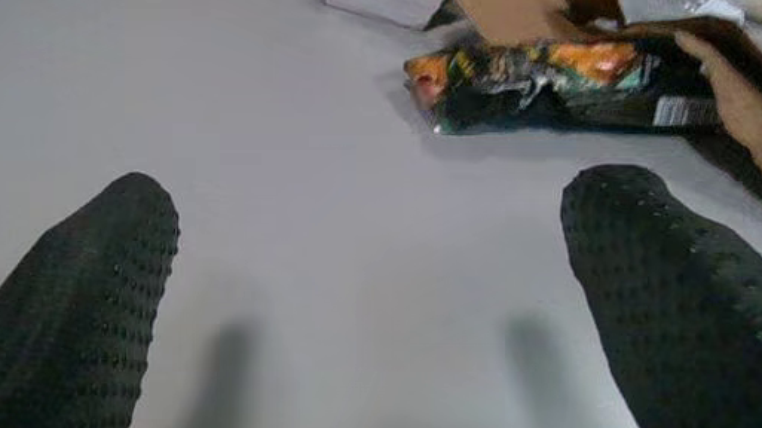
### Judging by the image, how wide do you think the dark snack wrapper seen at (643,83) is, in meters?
0.033 m

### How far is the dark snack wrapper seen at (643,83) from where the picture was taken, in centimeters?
22.8 cm

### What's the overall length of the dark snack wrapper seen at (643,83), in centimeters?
11.4 cm

